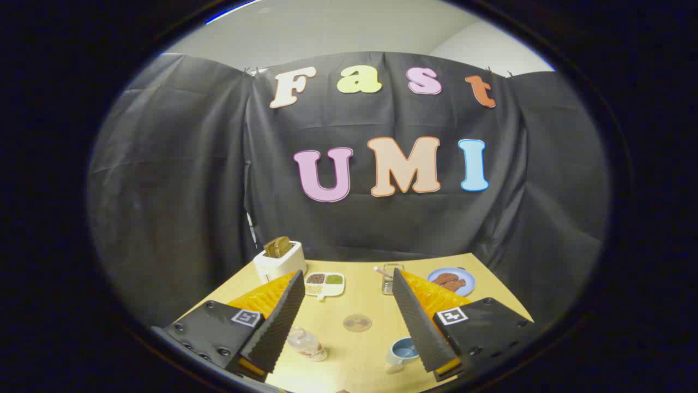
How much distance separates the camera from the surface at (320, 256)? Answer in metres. 0.951 m
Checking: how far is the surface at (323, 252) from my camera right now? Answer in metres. 0.947 m
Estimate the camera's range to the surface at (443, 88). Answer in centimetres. 69.0 cm
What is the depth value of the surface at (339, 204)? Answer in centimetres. 88.7 cm
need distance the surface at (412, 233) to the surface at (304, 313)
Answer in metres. 0.665 m
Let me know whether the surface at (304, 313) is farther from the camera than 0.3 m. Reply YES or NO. YES
